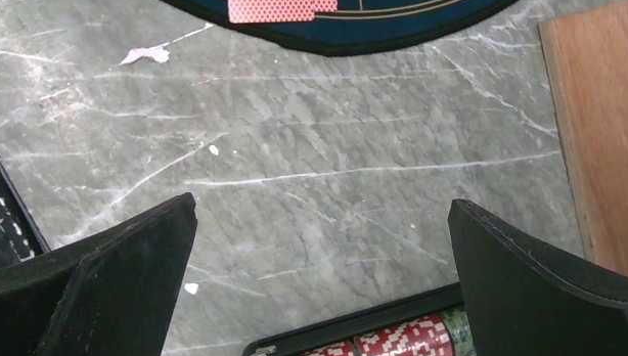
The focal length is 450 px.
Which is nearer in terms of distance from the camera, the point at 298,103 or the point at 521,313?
the point at 521,313

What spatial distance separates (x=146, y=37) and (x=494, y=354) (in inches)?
12.03

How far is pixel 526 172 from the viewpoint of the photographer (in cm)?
38.2

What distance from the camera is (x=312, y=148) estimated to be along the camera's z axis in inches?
13.77

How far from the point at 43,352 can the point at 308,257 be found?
0.287 m

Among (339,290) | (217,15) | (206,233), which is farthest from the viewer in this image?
(339,290)

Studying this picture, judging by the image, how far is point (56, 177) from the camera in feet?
1.062

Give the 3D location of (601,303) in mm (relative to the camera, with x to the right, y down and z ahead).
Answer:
(42, 18, 63)

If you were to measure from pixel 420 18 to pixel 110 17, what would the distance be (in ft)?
0.763

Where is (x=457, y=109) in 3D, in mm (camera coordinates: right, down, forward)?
(121, -57, 365)

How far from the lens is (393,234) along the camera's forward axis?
1.212 ft

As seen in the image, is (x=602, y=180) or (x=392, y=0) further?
(x=602, y=180)

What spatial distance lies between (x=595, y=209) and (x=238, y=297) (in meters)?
0.318

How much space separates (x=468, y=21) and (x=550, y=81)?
93mm

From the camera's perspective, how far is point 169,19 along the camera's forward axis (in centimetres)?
32.2

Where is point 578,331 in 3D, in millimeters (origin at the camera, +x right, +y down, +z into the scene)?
(42, 24, 69)

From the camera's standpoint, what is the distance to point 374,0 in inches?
13.28

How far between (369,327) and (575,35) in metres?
0.297

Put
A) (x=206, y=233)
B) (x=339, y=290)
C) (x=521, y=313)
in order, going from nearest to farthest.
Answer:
1. (x=521, y=313)
2. (x=206, y=233)
3. (x=339, y=290)

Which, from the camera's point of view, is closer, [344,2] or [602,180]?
[344,2]

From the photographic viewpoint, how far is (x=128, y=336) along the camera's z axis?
0.351ft

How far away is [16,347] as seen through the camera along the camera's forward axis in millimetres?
71

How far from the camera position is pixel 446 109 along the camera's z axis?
36.3 centimetres
